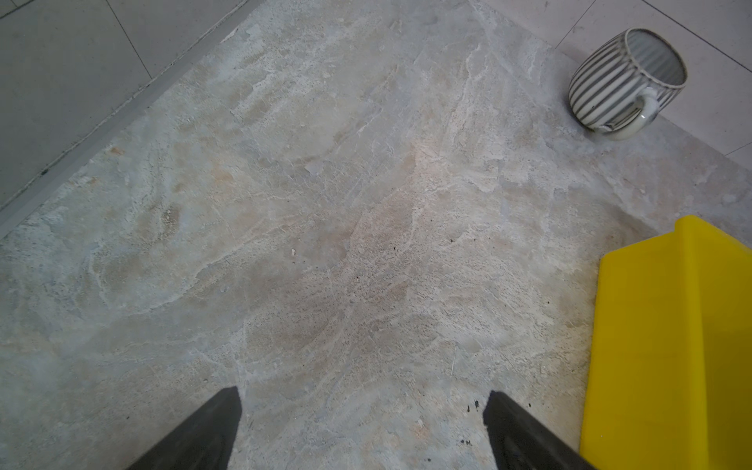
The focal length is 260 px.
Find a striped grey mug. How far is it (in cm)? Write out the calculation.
Location: (630, 79)
Opposite edges: (594, 52), (656, 115)
Apparent span = √((656 − 594)² + (115 − 52)²) = 88 px
True span ≈ 9.7 cm
Depth = focal length × true span ÷ apparent span = 260 × 9.7 ÷ 88 = 28.7 cm
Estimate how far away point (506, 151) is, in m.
0.297
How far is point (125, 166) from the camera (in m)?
0.200
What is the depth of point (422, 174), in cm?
26.1
